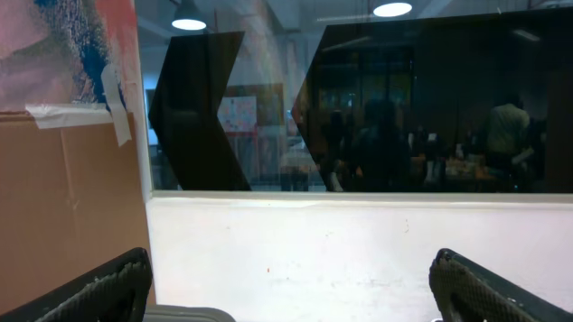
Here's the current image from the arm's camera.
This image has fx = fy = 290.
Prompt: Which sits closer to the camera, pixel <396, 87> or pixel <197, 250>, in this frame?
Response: Pixel <396, 87>

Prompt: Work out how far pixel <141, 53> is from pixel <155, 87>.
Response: 9.6 cm

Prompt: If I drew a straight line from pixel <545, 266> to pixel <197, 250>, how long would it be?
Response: 87.4 cm

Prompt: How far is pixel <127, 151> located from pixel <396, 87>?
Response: 68.7 cm

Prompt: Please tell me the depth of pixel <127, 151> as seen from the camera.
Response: 74.5 cm

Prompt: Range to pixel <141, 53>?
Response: 78.8 cm

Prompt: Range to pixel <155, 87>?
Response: 79.6 cm

